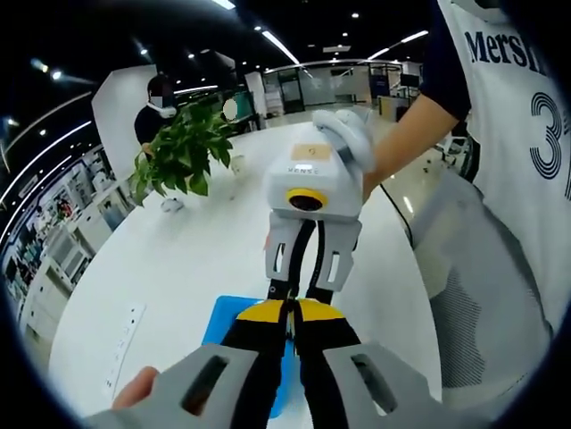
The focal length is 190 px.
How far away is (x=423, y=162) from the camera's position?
7.262 ft

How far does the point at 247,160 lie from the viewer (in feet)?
3.07

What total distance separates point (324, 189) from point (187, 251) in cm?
45.3

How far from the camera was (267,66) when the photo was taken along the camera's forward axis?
15.874ft

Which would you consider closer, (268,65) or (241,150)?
(241,150)

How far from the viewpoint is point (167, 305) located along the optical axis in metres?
0.31

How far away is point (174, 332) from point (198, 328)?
0.06m

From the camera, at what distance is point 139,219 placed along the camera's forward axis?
67.9cm

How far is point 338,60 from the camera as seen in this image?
4.36 m

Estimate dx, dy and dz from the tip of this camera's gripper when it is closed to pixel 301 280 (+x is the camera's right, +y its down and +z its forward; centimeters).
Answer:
(1.8, 5.7, 21.0)

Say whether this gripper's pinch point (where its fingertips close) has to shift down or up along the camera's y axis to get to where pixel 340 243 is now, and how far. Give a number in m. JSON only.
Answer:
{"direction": "up", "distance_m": 0.035}

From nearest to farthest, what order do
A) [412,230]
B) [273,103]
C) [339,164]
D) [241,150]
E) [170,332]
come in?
[339,164], [170,332], [412,230], [241,150], [273,103]

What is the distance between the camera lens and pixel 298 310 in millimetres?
106

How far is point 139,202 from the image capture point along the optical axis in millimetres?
448

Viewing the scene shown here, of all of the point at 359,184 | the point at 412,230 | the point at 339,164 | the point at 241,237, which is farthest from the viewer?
the point at 241,237

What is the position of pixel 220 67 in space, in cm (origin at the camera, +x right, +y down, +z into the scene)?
(-67.3, -146.1, 134.3)

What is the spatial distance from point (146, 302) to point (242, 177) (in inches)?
23.24

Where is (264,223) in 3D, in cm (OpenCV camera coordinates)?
(-6.3, 2.0, 48.1)

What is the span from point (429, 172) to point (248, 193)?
8.222 feet

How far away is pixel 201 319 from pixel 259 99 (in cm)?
690.0

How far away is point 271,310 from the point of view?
9.8 centimetres

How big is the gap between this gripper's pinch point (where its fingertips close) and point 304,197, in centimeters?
7.1

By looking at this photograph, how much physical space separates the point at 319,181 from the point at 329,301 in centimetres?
9.9

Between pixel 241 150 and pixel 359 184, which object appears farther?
pixel 241 150

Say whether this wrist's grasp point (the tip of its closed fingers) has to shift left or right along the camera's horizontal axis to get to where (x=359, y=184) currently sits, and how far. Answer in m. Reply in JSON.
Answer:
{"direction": "right", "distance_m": 0.048}

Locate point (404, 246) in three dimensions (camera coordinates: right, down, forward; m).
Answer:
(0.235, 0.062, 0.330)

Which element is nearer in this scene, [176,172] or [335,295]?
[335,295]
